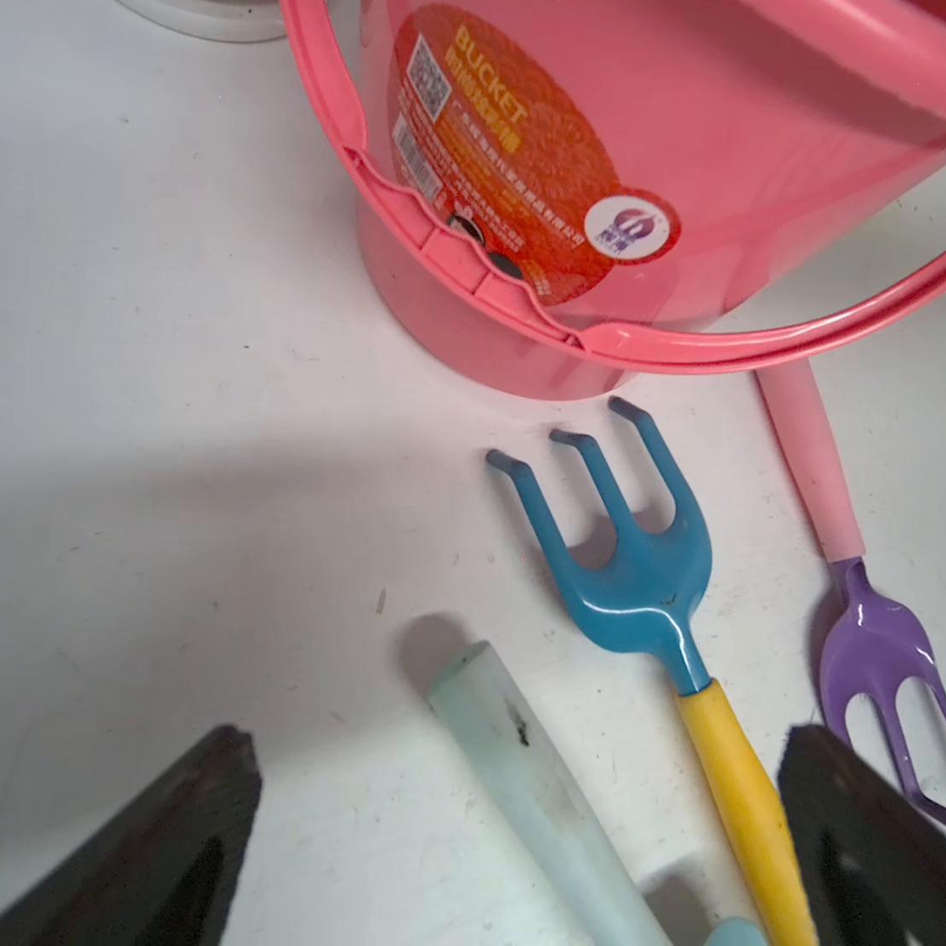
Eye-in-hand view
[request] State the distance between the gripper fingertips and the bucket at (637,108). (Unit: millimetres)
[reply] 113 mm
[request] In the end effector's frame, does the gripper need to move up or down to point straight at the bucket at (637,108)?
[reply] up
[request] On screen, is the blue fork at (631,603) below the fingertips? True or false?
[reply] false
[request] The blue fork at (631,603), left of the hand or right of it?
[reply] right
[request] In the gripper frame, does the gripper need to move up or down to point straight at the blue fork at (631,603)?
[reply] down
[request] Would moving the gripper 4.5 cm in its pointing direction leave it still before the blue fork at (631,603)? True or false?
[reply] true
